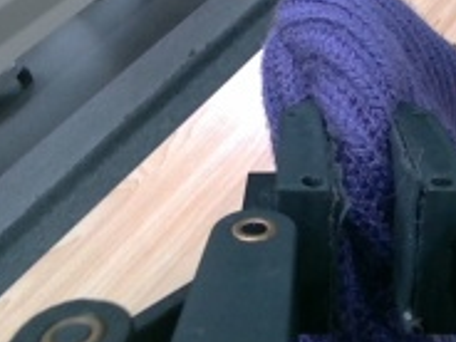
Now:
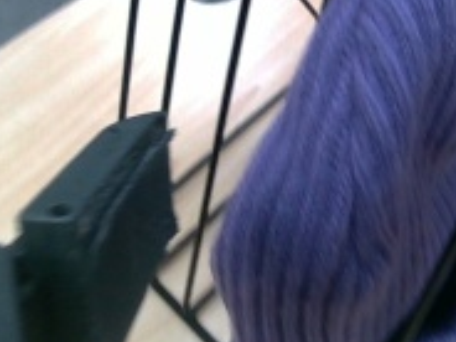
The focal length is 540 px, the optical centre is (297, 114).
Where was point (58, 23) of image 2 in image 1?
[224, 95]
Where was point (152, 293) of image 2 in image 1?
hidden
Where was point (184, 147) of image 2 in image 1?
hidden
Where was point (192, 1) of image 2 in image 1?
hidden
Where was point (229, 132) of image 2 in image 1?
hidden
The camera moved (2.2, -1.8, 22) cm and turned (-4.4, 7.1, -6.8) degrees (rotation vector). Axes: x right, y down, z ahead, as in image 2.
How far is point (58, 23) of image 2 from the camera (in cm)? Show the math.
Match in image 1: (224, 95)
Lens distortion: small
Corrected for the turn = (224, 95) rotated by (4.4, -7.1, 6.8) degrees = (159, 39)
Disparity in x = 159 - 58 = 101 px
Pixels from centre = 159 - 297 = -138 px
Depth = (focal length · move right - pixels from centre · move ahead) / disparity = (540 · 2.2 - (-138) · 22) / 101 = (1188 - (-3036)) / 101 = 4224 / 101 = 41.8 cm
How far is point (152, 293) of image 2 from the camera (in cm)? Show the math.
Match in image 1: hidden, so can't triangulate
Depth ≈ 26.8 cm
